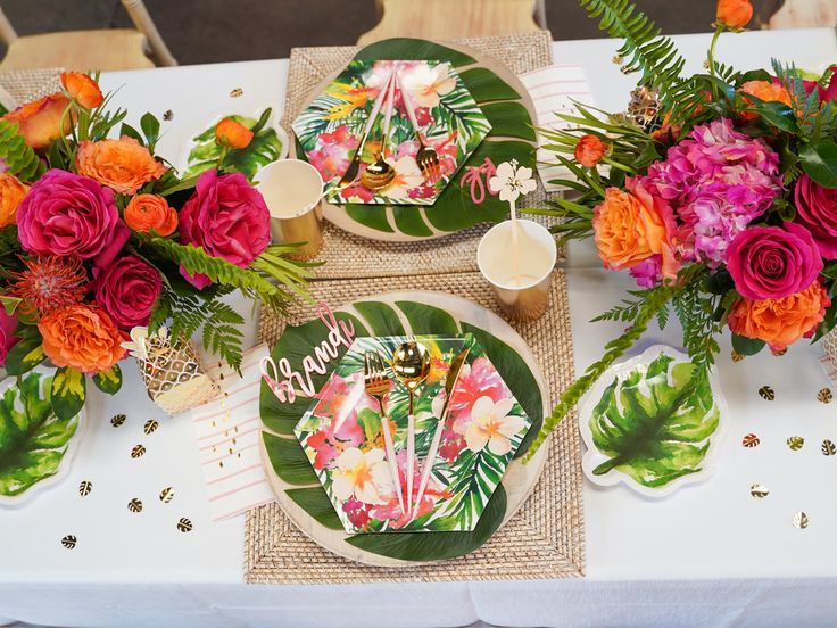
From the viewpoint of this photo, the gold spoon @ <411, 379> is 1.33 m away.
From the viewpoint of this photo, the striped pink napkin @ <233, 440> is 1.36 m away.
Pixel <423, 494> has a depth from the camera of 1.28 m.
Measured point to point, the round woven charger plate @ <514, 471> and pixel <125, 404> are 0.47 m apart.
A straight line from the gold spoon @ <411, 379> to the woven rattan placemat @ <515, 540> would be 0.21 m long.
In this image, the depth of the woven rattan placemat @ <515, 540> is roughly 1.27 m.
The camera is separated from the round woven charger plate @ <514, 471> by 1.28 m.
